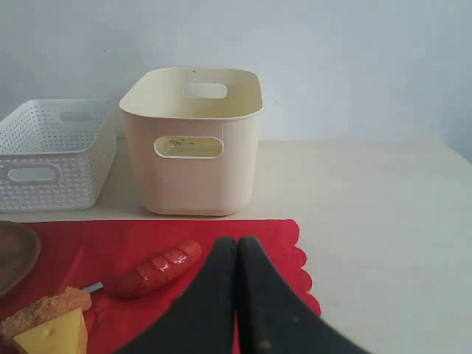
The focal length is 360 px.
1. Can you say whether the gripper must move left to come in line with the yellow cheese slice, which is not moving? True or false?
true
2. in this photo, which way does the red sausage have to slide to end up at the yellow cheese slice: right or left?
left
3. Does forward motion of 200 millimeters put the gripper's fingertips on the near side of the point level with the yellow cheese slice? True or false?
false
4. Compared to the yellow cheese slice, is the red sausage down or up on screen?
up
